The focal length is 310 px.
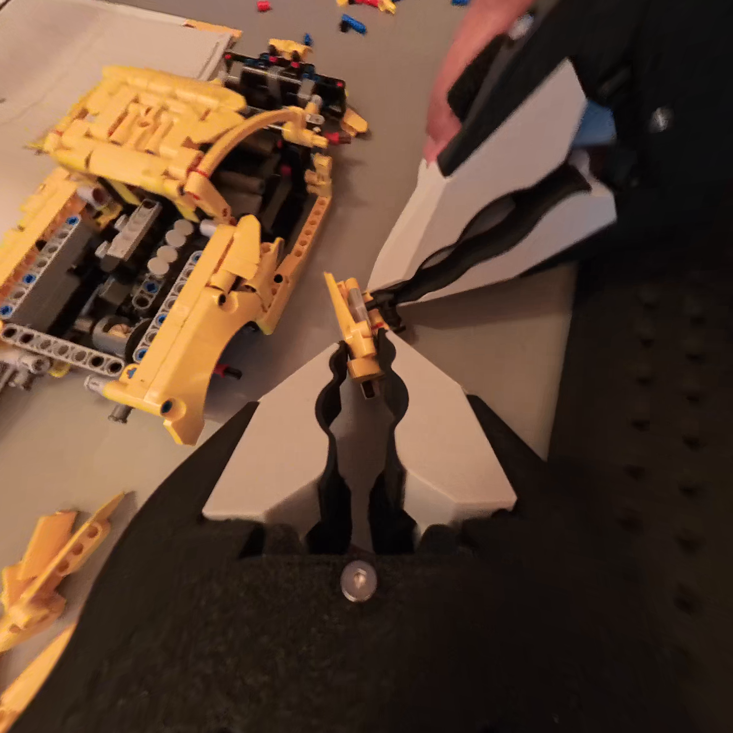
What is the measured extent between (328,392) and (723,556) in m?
0.17

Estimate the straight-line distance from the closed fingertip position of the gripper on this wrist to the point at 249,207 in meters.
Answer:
0.10

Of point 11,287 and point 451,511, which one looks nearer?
point 451,511

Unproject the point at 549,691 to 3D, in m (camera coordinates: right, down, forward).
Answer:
(0.023, 0.041, 0.039)

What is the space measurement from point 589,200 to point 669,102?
30 millimetres

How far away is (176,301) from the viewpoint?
12.6 cm

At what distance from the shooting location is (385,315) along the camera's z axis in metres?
0.15

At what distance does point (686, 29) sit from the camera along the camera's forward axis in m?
0.08

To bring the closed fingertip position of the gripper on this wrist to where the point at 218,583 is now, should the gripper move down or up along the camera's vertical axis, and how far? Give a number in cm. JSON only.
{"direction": "down", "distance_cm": 4.9}

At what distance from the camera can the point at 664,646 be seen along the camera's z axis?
0.379 ft

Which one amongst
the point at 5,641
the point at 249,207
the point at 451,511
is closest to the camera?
the point at 451,511

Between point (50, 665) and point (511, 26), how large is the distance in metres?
0.28

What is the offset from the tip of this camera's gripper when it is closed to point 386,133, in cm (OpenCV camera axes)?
(1.5, -15.3, 6.9)

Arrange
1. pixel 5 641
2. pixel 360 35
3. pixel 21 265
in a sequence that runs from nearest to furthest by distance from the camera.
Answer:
pixel 5 641 < pixel 21 265 < pixel 360 35

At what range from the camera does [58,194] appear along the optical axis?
0.14 metres

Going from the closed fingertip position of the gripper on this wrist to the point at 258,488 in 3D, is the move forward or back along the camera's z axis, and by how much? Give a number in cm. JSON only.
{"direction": "back", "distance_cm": 8.4}

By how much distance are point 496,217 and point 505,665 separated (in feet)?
0.50

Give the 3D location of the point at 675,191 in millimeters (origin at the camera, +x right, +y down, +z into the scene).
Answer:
(112, -64, 112)

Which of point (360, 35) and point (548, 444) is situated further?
point (360, 35)

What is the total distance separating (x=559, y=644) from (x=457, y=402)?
0.06m

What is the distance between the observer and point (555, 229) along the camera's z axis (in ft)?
0.40

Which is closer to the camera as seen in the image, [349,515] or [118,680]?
[118,680]

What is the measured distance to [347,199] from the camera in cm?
20.3

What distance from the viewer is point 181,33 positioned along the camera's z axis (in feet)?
0.81

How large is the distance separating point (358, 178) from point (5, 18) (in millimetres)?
327

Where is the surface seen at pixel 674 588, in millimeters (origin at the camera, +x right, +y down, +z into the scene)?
(122, 88, 122)

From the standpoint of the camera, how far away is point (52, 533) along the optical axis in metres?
0.13
